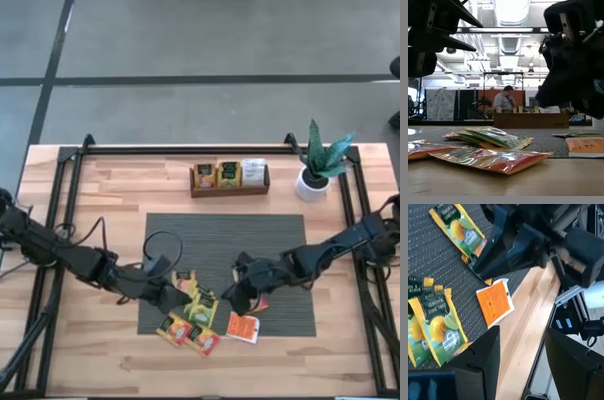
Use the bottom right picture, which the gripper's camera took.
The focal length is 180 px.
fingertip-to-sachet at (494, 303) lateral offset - Left: 4 centimetres
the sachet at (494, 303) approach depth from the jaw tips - 18 centimetres
